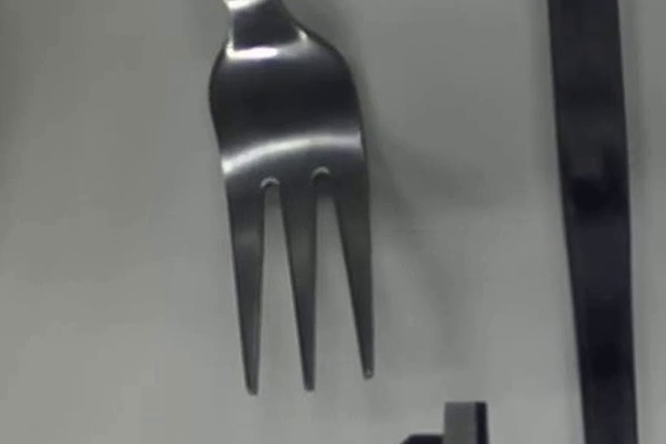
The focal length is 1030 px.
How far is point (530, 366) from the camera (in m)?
0.18
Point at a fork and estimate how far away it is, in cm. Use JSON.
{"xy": [286, 103], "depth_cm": 17.3}
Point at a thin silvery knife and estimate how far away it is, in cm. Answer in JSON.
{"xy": [598, 234], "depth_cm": 17.5}
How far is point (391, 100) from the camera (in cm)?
17.5
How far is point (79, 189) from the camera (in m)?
0.18
